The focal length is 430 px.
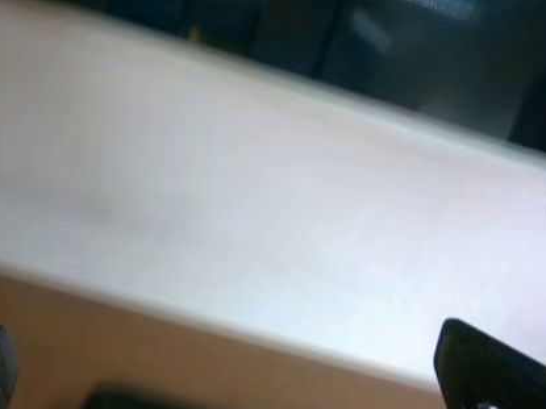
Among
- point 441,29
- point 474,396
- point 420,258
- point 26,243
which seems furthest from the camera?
point 441,29

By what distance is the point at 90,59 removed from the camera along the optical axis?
0.553 metres

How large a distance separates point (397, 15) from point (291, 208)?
0.707 metres

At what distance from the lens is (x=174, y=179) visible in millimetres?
605

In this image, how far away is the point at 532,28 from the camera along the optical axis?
113.0cm

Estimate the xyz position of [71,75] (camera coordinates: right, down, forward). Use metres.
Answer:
(-0.276, -0.177, 0.555)

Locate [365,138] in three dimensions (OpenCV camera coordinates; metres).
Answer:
(0.130, -0.095, 0.627)

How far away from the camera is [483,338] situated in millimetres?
86

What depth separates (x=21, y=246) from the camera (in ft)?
1.951

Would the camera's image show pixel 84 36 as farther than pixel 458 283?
No

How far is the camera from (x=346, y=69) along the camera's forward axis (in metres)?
1.096

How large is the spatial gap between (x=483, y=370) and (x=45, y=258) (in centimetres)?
64.3

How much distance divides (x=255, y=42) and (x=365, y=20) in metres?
0.276

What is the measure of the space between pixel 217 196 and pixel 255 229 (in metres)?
0.075

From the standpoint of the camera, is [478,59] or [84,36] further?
[478,59]

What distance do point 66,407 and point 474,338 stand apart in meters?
0.446

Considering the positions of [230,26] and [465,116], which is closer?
[230,26]

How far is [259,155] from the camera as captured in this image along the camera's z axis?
2.014ft

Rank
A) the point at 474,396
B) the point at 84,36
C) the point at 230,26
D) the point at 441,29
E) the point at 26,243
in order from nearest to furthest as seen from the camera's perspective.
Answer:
1. the point at 474,396
2. the point at 84,36
3. the point at 26,243
4. the point at 230,26
5. the point at 441,29

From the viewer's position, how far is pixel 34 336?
504mm

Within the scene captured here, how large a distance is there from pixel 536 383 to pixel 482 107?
4.045 ft

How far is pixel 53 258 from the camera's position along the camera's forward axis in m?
0.604

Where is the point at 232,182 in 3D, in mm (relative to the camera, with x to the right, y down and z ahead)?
(-60, -33, 617)
